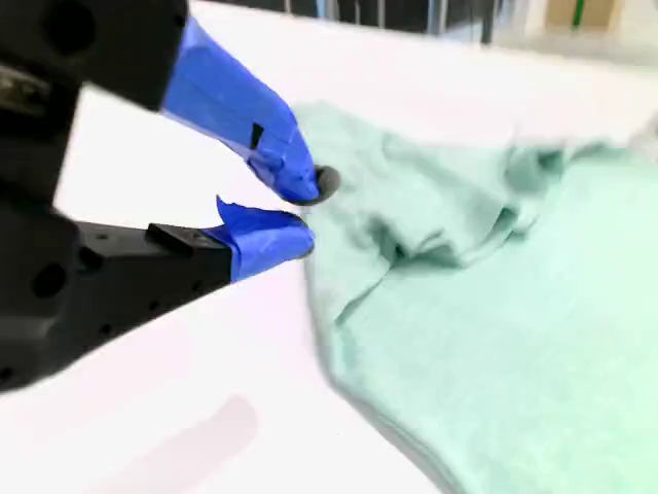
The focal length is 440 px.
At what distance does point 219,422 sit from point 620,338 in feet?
0.458

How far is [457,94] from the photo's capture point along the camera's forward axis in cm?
46.6

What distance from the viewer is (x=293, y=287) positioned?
188mm

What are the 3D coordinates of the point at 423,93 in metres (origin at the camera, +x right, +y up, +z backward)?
(0.074, 0.166, -0.462)

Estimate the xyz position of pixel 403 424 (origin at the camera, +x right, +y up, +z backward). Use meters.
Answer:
(0.015, -0.060, -0.132)

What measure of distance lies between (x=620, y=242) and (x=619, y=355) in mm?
80

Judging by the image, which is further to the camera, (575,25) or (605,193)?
(575,25)

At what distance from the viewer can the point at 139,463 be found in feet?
0.404

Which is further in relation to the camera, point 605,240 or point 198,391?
point 605,240

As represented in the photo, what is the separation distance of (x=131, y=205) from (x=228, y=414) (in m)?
0.159

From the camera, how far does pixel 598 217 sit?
0.756ft

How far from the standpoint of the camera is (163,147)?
1.047ft

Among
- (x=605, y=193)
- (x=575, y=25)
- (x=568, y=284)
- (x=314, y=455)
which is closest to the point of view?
(x=314, y=455)

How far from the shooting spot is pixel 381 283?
0.183 metres

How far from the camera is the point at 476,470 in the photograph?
4.74 inches

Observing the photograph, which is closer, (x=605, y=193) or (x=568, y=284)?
(x=568, y=284)

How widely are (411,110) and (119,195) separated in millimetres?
263

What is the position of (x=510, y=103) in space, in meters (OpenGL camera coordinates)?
(0.156, 0.146, -0.441)

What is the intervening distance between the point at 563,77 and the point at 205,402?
564 mm

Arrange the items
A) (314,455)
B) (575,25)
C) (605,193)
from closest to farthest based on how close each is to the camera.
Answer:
(314,455)
(605,193)
(575,25)

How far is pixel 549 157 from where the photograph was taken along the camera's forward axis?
25.5cm

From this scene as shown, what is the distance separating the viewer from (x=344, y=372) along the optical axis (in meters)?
0.148

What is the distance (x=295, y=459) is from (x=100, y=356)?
0.080 meters
